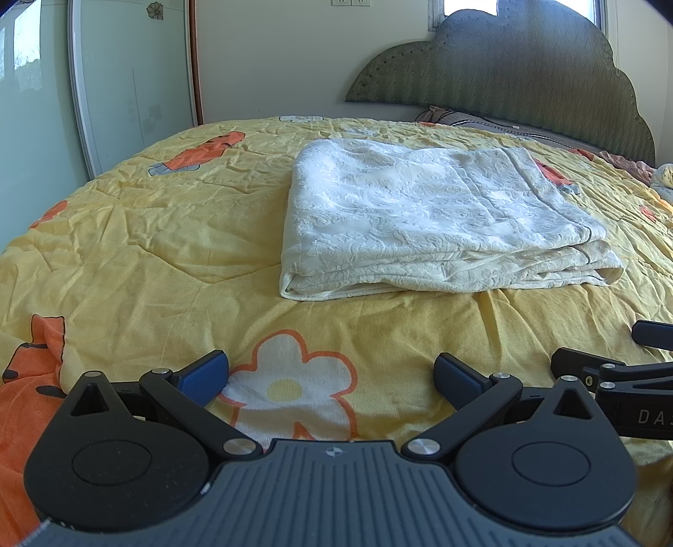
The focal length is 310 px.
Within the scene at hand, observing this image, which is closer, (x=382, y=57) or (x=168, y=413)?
(x=168, y=413)

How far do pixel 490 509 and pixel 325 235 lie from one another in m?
0.152

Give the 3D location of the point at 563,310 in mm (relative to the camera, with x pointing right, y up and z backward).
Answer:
(157, -19, -170)

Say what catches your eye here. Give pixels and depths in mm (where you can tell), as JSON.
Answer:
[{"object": "cream-white embossed towel", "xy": [424, 219]}, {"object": "dark green scalloped headboard", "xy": [525, 71], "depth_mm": 1026}, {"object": "wrinkled yellow bedspread", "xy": [147, 252], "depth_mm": 215}, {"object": "glass sliding wardrobe door", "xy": [126, 76]}]

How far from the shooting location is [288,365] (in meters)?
0.142

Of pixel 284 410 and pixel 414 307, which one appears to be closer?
pixel 284 410

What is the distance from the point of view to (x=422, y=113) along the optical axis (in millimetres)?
1217

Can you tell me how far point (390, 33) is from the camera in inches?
41.11

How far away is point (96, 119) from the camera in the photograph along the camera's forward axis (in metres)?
0.646

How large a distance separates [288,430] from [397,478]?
0.076m

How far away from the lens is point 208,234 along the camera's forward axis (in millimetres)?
235

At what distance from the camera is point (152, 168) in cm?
37.6

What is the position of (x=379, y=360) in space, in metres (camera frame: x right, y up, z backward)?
(0.022, -0.037, -0.144)

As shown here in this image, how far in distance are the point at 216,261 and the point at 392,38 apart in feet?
4.615

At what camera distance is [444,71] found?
110.5cm

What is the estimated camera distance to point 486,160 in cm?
29.4

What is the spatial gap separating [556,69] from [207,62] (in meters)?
1.709
